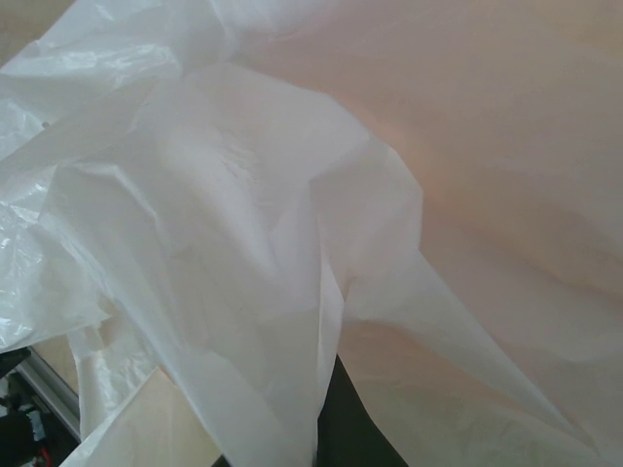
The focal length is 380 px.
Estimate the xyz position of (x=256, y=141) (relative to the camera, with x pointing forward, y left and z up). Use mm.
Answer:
(239, 33, 56)

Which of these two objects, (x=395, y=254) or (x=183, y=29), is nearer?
(x=395, y=254)

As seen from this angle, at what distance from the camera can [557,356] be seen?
0.512 feet

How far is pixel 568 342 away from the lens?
154 mm

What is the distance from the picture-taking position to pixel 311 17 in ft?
0.72

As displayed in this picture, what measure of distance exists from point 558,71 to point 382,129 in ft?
0.26

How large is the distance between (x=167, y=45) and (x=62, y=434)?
44.1cm

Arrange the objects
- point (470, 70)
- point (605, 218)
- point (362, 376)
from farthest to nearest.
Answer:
point (362, 376), point (470, 70), point (605, 218)

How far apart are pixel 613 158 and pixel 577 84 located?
0.106 feet

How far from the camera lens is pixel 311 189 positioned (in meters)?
0.22

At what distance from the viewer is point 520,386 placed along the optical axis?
170mm

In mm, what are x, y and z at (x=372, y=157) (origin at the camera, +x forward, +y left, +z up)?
(208, -34, 40)

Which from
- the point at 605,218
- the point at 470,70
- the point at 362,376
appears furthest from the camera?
the point at 362,376

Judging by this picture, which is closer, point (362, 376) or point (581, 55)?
point (581, 55)

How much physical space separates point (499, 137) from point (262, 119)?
0.14m

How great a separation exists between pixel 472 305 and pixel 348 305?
2.43 inches

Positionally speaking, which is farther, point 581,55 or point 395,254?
point 395,254

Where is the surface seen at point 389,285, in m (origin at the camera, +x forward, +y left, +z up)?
(0.198, -0.042, -0.028)

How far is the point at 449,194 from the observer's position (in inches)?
7.18

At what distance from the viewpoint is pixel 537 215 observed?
0.16 metres

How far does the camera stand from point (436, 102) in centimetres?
18.2

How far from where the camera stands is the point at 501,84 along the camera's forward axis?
16.5cm

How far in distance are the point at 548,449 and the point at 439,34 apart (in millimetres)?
193
